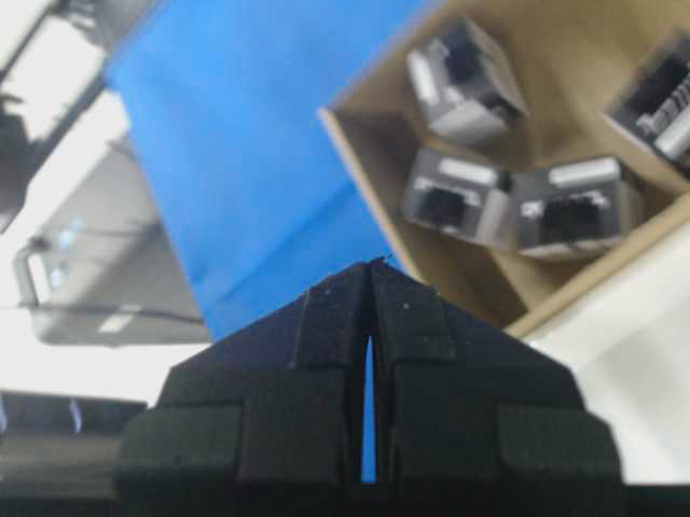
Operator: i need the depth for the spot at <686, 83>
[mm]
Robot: Roughly 357 mm.
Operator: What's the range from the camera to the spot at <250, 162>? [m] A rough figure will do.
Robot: It's about 0.61 m away.
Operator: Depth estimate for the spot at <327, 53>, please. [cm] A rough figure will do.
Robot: I'd say 57 cm.
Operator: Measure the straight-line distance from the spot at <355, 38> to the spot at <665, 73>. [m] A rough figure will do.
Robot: Around 0.26 m, point to point.
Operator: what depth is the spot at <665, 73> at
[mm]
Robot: Approximately 364 mm.
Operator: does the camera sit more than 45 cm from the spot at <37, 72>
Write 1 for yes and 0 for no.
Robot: 1
